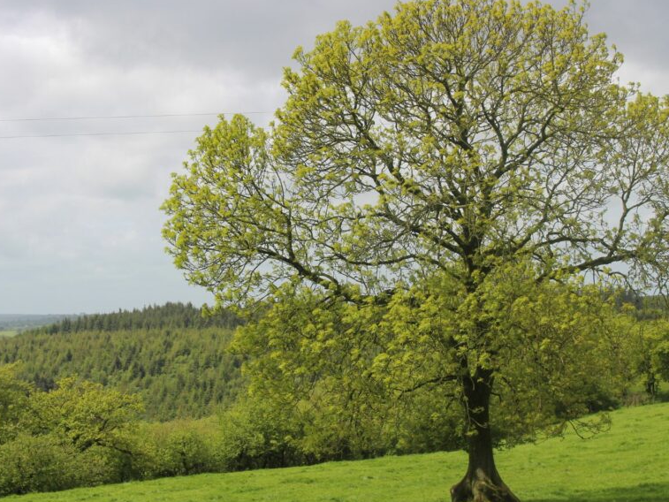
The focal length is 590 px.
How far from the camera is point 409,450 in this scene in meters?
54.4

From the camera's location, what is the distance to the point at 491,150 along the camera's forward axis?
658 inches

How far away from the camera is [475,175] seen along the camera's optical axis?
16.0 meters

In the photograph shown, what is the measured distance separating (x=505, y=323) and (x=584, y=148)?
20.4ft

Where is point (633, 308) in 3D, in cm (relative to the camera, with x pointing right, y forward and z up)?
(791, 1575, -153)

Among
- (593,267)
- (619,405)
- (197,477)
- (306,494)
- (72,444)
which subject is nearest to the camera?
(593,267)

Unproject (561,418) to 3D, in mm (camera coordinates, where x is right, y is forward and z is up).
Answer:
(5861, 15336, -4321)

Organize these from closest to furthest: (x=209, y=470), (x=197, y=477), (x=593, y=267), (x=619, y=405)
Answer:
1. (x=593, y=267)
2. (x=197, y=477)
3. (x=209, y=470)
4. (x=619, y=405)

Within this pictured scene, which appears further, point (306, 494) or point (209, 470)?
point (209, 470)

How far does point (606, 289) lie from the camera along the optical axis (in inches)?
636

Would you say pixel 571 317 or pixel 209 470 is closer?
pixel 571 317

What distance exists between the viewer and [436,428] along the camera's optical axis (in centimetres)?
1830

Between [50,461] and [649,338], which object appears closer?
[649,338]

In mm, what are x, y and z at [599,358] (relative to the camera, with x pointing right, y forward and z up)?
(7002, 15703, -2835)

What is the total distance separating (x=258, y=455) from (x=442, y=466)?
27806 mm

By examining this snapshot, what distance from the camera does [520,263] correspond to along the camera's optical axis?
14.5 m

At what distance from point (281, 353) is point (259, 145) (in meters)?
5.99

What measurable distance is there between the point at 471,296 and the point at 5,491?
41255 mm

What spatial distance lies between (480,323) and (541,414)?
106 inches

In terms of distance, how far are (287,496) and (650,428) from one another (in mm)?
29387

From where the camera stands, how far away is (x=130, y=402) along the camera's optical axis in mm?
55741

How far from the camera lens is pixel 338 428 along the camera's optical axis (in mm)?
16087

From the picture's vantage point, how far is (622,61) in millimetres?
17044
